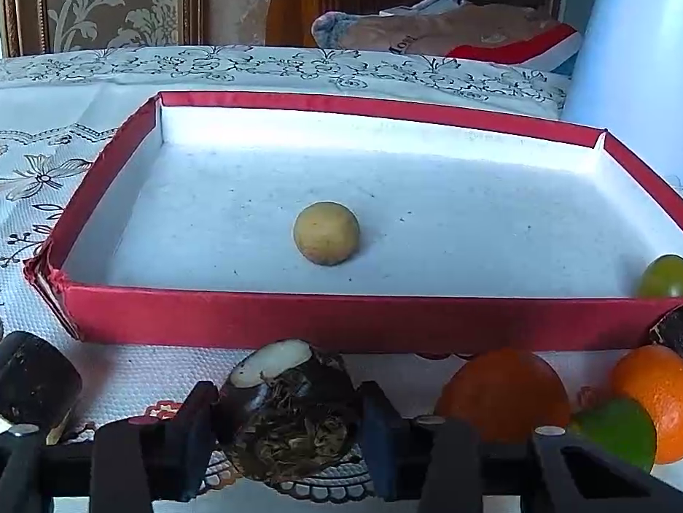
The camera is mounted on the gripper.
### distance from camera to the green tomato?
Roughly 205 millimeters from the viewpoint.

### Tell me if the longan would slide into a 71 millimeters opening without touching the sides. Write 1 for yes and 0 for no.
1

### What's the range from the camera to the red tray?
Maybe 186 millimeters.

